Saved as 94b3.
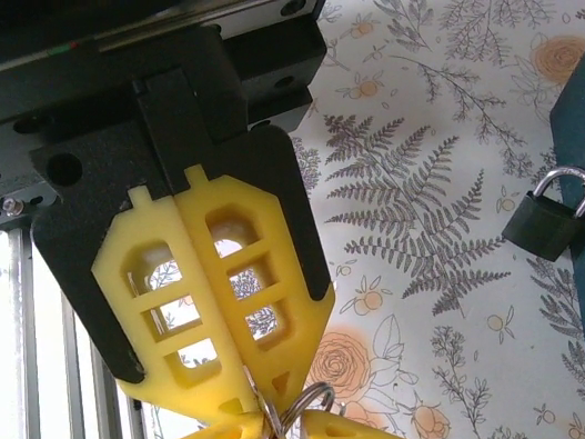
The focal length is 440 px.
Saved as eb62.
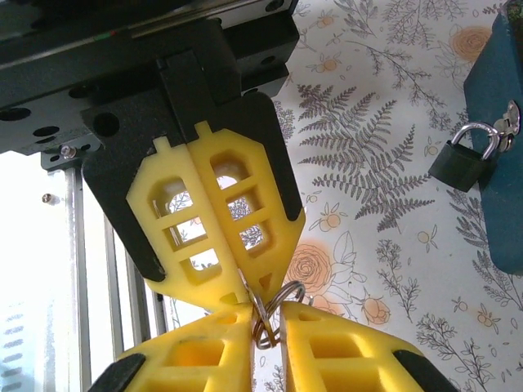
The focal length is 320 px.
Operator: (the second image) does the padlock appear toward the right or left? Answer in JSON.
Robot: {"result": "right"}
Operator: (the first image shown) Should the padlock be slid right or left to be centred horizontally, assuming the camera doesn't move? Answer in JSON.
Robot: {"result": "left"}
